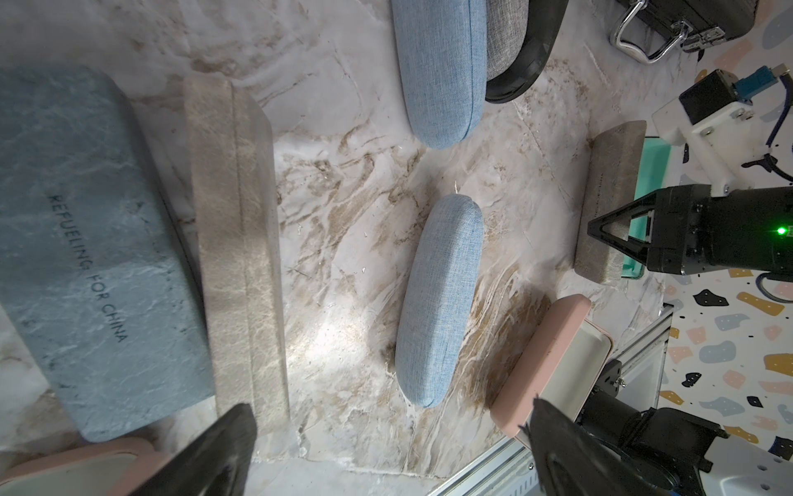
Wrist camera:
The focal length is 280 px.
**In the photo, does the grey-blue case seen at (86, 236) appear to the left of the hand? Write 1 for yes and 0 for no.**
1

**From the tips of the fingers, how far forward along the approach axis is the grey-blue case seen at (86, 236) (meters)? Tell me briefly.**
The axial distance from the jaws to the grey-blue case seen at (86, 236) is 0.052 meters.

